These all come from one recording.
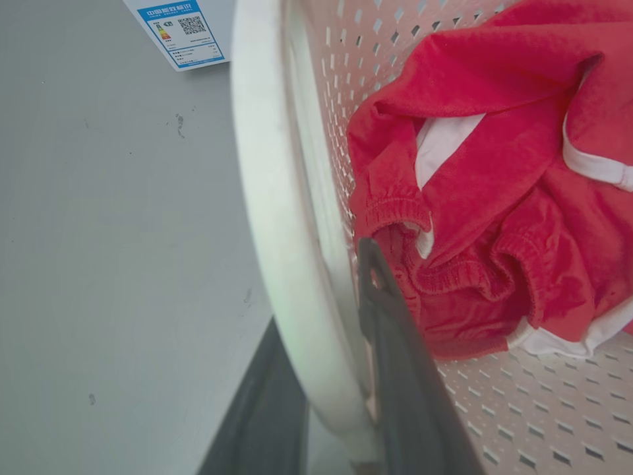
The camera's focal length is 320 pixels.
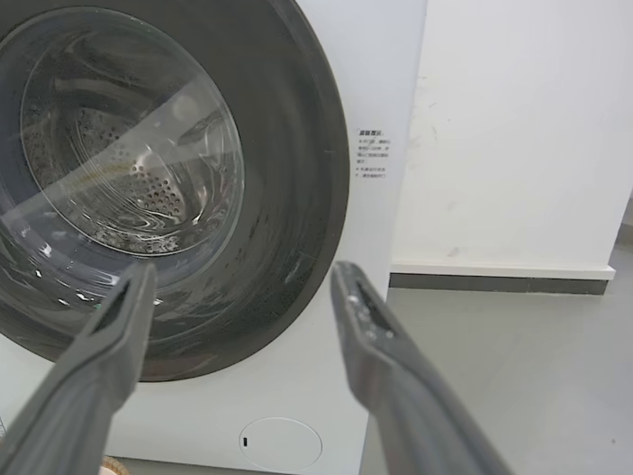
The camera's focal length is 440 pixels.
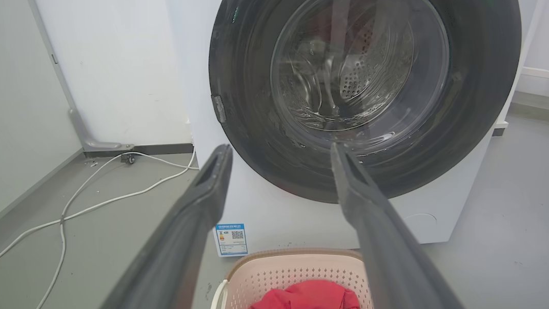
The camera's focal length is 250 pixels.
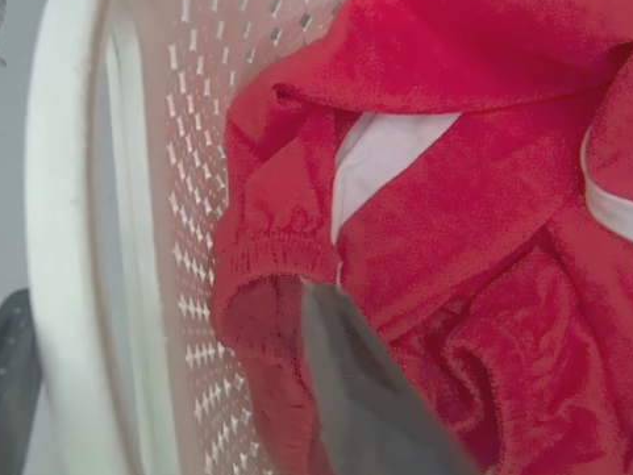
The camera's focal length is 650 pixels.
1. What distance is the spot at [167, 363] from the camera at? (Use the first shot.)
30.8 centimeters.
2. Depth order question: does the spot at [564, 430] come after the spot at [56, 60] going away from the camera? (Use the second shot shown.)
Yes.
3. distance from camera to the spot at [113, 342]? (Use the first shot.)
31.8 centimeters.
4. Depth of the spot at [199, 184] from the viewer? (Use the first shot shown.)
32.2 centimeters.
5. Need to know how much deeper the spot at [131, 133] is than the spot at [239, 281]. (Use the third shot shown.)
63.6 centimeters.
